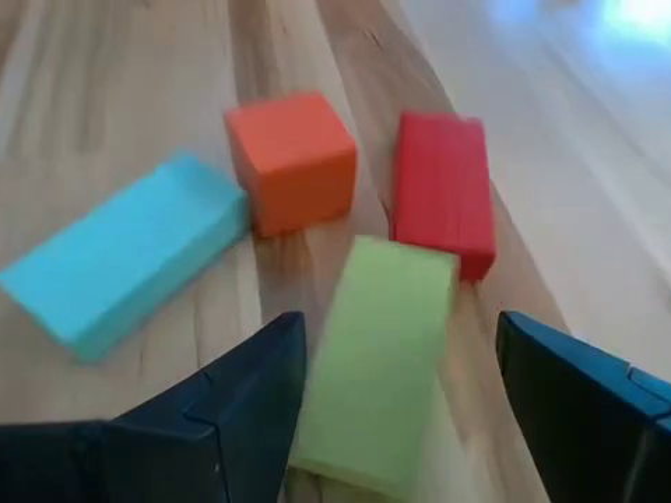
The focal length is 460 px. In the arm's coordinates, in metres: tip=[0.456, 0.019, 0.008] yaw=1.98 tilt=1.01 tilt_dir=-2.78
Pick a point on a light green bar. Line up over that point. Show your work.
Light green bar: at (376, 355)
Where the gripper would land: (405, 336)
Error right in the picture ~ -0.008 m
Error up in the picture ~ -0.005 m
Picture right, in the arm's axes = (cos(yaw), sin(yaw)) = (cos(1.98), sin(1.98)) = (-0.398, 0.917)
Picture up, in the arm's axes = (-sin(yaw), cos(yaw)) = (-0.917, -0.398)
Move = error right * picture right + error up * picture up = -0.008 * (-0.398, 0.917) + (-0.005) * (-0.917, -0.398) = (0.008, -0.005) m
New position = tip + move = (0.456, 0.019) + (0.008, -0.005) = (0.464, 0.014) m
Length of the move = sqrt(0.008**2 + (-0.005)**2) = 0.009 m
Lined up before the move (within 0.02 m)? 0.009 < 0.02, so yes
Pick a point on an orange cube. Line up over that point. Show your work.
Orange cube: at (291, 158)
Where the gripper would land: (405, 336)
Error right in the picture ~ -0.032 m
Error up in the picture ~ 0.044 m
Picture right, in the arm's axes = (cos(yaw), sin(yaw)) = (cos(1.98), sin(1.98)) = (-0.398, 0.917)
Picture up, in the arm's axes = (-sin(yaw), cos(yaw)) = (-0.917, -0.398)
Move = error right * picture right + error up * picture up = -0.032 * (-0.398, 0.917) + 0.044 * (-0.917, -0.398) = (-0.028, -0.047) m
New position = tip + move = (0.456, 0.019) + (-0.028, -0.047) = (0.428, -0.028) m
Length of the move = sqrt((-0.028)**2 + (-0.047)**2) = 0.055 m
Lined up before the move (within 0.02 m)? 0.055 >= 0.02, so no
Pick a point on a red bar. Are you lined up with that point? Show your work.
Red bar: at (443, 189)
Where the gripper would land: (405, 336)
Error right in the picture ~ 0.014 m
Error up in the picture ~ 0.050 m
Picture right, in the arm's axes = (cos(yaw), sin(yaw)) = (cos(1.98), sin(1.98)) = (-0.398, 0.917)
Picture up, in the arm's axes = (-sin(yaw), cos(yaw)) = (-0.917, -0.398)
Move = error right * picture right + error up * picture up = 0.014 * (-0.398, 0.917) + 0.050 * (-0.917, -0.398) = (-0.051, -0.007) m
New position = tip + move = (0.456, 0.019) + (-0.051, -0.007) = (0.405, 0.012) m
Length of the move = sqrt((-0.051)**2 + (-0.007)**2) = 0.051 m
Lined up (within 0.02 m)? 0.051 >= 0.02, so no
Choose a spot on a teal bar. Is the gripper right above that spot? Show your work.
Teal bar: at (118, 273)
Where the gripper would land: (405, 336)
Error right in the picture ~ -0.074 m
Error up in the picture ~ 0.013 m
Picture right, in the arm's axes = (cos(yaw), sin(yaw)) = (cos(1.98), sin(1.98)) = (-0.398, 0.917)
Picture up, in the arm's axes = (-sin(yaw), cos(yaw)) = (-0.917, -0.398)
Move = error right * picture right + error up * picture up = -0.074 * (-0.398, 0.917) + 0.013 * (-0.917, -0.398) = (0.018, -0.073) m
New position = tip + move = (0.456, 0.019) + (0.018, -0.073) = (0.474, -0.054) m
Length of the move = sqrt(0.018**2 + (-0.073)**2) = 0.075 m
Lined up (within 0.02 m)? 0.075 >= 0.02, so no
